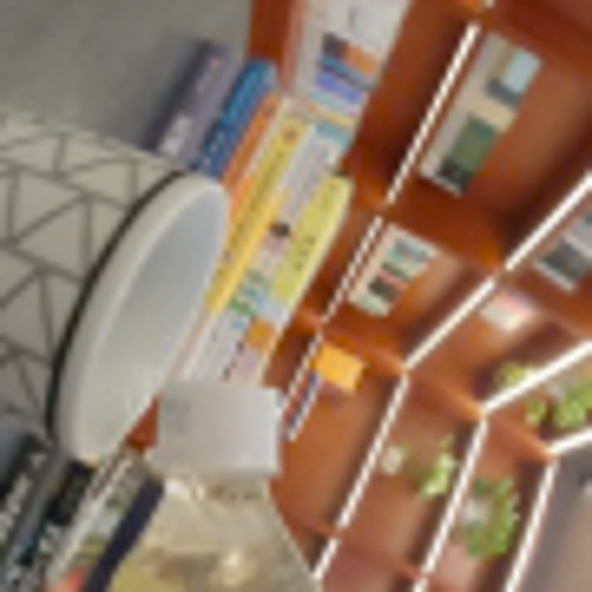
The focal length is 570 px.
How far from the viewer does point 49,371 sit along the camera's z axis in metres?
0.106

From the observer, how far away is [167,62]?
0.294 meters

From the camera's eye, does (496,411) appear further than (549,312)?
Yes

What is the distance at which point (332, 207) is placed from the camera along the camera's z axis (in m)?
0.414

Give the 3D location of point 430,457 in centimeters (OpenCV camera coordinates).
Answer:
(62.9, 70.2, 250.5)

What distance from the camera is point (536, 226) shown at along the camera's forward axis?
1.639 m

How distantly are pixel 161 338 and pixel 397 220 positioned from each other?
1.716 m

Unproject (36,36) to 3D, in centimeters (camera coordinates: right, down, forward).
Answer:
(-8.6, -10.0, 17.7)

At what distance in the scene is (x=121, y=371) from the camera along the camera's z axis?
6.01 inches

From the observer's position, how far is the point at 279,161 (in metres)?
0.377

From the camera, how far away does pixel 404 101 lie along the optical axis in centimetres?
170.6

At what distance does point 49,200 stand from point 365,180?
1812 millimetres

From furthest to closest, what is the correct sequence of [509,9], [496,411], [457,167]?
1. [496,411]
2. [457,167]
3. [509,9]

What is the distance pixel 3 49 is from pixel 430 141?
146.5cm

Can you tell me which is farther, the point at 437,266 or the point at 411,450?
the point at 411,450

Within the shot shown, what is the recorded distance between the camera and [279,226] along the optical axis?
398 mm

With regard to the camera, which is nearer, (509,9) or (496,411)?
(509,9)

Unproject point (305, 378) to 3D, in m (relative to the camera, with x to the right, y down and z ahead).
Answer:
(0.046, 0.357, 2.522)

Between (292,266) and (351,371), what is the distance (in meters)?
2.175

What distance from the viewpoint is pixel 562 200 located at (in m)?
1.488

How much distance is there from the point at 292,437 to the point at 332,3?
70.29 inches

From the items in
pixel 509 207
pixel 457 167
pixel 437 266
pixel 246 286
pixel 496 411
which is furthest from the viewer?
pixel 496 411

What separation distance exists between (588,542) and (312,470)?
1.319 metres
